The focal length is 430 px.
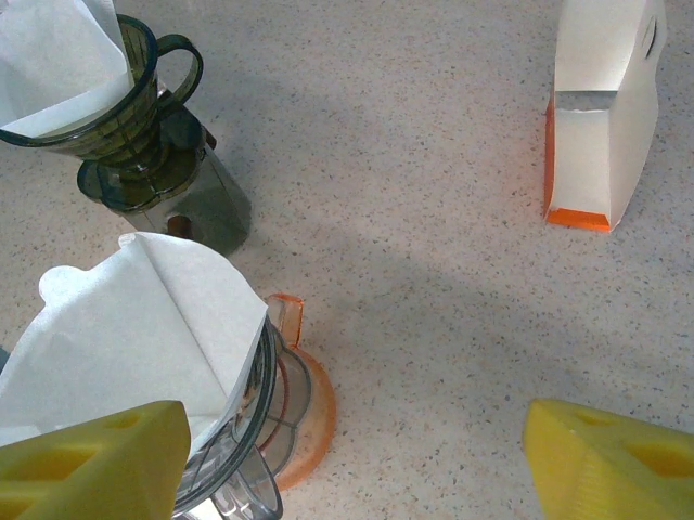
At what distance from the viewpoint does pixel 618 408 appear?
28.8cm

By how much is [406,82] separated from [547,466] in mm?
427

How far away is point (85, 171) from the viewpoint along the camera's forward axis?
307 mm

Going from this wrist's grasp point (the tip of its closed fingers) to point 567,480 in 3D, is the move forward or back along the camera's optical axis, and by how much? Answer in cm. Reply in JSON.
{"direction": "back", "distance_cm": 1.7}

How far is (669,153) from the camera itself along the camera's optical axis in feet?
1.205

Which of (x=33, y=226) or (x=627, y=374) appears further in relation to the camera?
(x=33, y=226)

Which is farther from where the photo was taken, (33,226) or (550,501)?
(33,226)

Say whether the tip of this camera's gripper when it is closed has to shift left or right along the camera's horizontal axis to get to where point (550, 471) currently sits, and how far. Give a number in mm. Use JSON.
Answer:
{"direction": "right", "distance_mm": 38}

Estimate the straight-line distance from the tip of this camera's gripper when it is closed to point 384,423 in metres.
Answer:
0.227

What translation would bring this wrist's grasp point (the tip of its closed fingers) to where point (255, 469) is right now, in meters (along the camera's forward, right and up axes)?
(0.071, -0.038, -0.045)

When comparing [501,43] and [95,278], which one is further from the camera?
[501,43]

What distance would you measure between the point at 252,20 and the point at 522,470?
554mm

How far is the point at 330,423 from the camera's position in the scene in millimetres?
287

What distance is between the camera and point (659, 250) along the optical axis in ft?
1.087

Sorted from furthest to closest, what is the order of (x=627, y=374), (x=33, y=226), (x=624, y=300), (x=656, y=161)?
(x=33, y=226) → (x=656, y=161) → (x=624, y=300) → (x=627, y=374)

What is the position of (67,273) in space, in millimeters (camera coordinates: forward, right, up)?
(164, -110, -4)

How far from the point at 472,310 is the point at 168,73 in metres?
0.439

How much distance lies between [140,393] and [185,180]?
0.157m

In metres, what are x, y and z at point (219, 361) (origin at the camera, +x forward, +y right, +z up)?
(0.207, -0.063, -0.047)

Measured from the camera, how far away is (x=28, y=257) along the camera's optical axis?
0.408 m

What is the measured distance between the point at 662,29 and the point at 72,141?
367 mm

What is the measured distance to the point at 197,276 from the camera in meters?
0.180

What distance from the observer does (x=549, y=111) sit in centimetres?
38.4

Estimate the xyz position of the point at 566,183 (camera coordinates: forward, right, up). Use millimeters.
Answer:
(365, 189, 70)

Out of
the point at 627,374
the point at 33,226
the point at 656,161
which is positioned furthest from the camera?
the point at 33,226

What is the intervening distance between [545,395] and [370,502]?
142mm

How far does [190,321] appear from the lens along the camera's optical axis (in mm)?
198
